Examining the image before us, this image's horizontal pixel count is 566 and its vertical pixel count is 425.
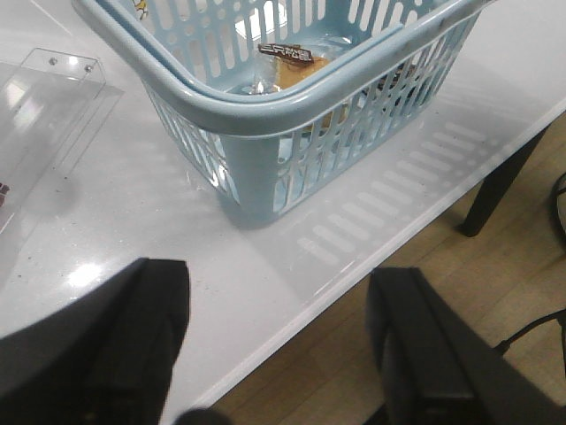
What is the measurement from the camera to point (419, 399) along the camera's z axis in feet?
0.237

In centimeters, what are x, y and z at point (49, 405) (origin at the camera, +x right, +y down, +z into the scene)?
(-3.5, 3.2, 6.6)

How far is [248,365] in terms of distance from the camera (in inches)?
13.11

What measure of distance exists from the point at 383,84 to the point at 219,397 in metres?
0.270

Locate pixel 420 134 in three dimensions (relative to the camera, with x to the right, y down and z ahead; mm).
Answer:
(144, -62, 457)

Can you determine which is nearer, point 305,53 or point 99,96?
point 305,53

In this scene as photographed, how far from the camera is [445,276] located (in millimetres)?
1196

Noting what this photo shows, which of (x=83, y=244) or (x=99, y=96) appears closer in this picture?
(x=83, y=244)

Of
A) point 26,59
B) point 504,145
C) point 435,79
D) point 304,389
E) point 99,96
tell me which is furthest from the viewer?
point 304,389

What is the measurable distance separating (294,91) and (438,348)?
0.175m

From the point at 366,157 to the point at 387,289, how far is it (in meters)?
0.350

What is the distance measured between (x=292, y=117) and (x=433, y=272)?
3.565 ft

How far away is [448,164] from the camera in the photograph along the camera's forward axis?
0.436 meters

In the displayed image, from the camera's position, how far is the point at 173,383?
0.325 metres

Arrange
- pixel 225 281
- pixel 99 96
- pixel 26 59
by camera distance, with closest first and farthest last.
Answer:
pixel 225 281, pixel 99 96, pixel 26 59

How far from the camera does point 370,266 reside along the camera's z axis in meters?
0.376

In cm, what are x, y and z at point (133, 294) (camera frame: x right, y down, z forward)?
(-3.4, 2.3, 9.8)

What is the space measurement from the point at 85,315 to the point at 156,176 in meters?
0.360

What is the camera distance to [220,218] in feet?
1.322

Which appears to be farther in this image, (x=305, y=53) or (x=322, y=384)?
(x=322, y=384)

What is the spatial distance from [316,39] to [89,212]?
12.74 inches

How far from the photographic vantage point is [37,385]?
0.209 feet

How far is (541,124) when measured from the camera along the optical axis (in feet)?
1.521
